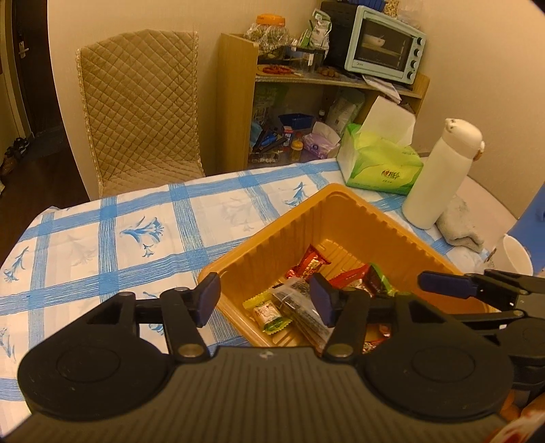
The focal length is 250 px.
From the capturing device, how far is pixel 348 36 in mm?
789

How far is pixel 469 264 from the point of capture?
0.329 meters

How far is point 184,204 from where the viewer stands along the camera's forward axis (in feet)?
1.154

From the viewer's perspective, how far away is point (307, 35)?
36.69 inches

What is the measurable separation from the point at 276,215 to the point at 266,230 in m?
0.111

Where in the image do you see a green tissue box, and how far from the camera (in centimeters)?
(382,164), 39.0 centimeters

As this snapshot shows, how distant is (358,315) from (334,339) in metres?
0.018

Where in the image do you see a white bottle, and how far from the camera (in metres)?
(443, 177), 0.311 metres

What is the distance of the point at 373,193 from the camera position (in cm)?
42.9

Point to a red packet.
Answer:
(312, 262)

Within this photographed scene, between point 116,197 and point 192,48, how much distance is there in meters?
0.672

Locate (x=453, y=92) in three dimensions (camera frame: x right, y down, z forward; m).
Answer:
(0.871, -0.569, 0.836)

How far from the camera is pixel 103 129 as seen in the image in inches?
29.38

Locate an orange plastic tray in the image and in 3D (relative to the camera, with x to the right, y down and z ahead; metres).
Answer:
[344,204], at (0.100, -0.013, 0.313)

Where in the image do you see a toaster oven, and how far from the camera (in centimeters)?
[385, 44], 85.8 centimeters

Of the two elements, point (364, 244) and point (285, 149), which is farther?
point (285, 149)

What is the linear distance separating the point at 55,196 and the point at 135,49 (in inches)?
56.05

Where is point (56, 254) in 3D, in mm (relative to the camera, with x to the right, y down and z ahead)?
(-289, 53, 258)

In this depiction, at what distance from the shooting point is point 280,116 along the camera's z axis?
1147 mm

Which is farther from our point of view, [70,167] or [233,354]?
[70,167]

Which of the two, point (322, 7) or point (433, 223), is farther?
point (322, 7)

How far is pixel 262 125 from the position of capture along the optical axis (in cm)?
101.1

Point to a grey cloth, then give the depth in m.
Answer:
(463,225), 0.354 m
